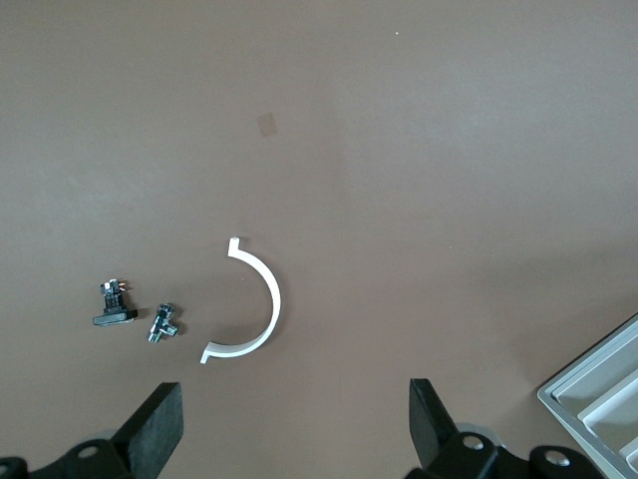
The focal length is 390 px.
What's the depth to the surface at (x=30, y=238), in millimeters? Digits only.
573
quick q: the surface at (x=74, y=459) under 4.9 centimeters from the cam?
no
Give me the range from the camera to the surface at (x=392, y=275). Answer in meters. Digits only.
0.565
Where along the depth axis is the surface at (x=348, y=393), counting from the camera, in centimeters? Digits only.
59.3
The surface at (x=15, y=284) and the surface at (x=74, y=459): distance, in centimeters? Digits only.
62.9
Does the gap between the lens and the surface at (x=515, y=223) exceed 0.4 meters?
yes
